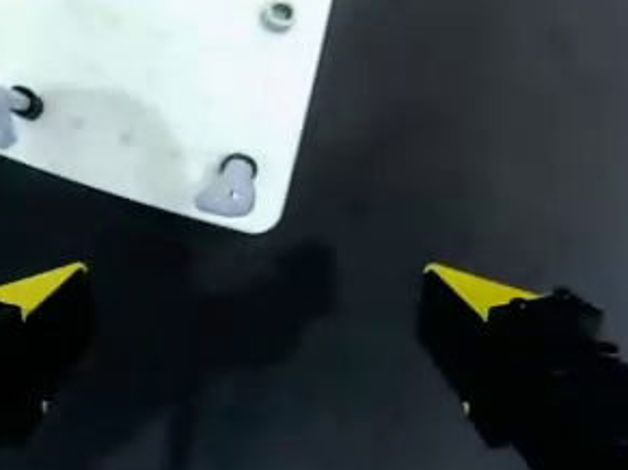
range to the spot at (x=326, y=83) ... 0.174 metres
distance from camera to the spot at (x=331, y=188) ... 0.176 metres
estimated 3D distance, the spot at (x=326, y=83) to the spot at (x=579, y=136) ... 0.147 metres
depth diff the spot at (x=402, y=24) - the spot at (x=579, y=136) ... -0.033 metres
